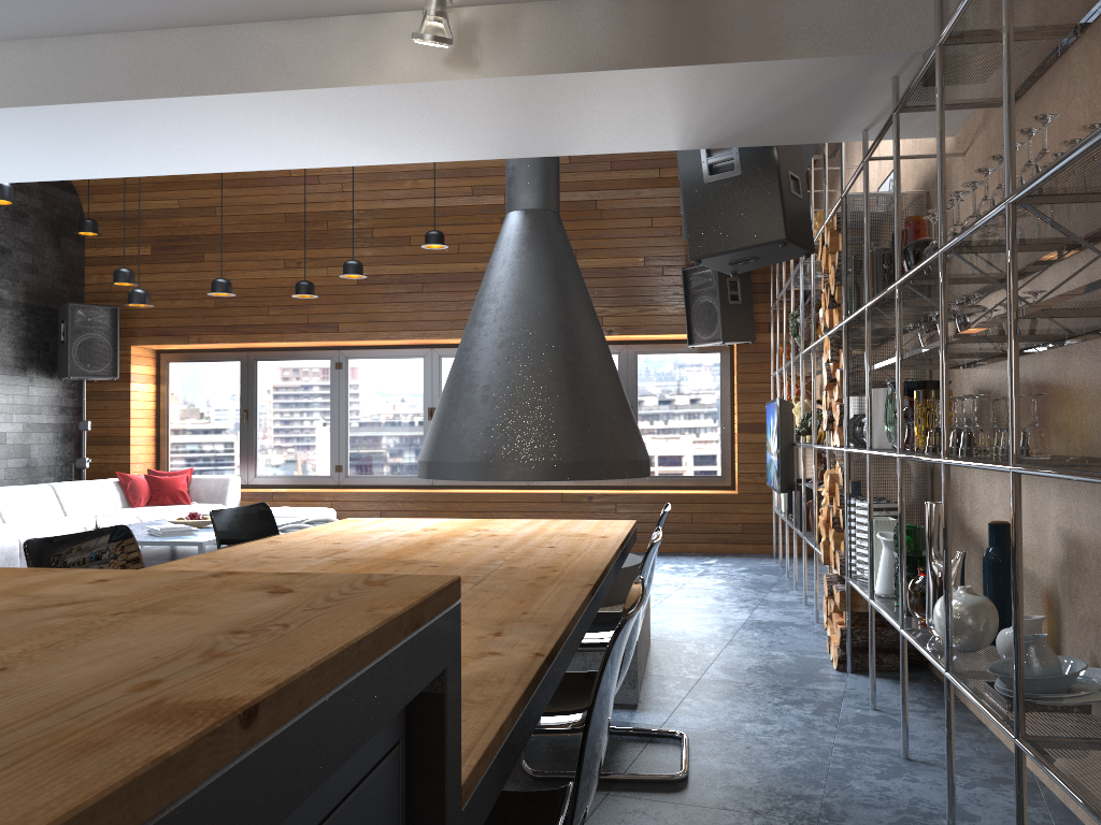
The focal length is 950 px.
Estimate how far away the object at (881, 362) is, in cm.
434.2
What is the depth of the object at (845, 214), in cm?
433.1
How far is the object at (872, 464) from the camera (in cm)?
448.8
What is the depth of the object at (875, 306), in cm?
431.5
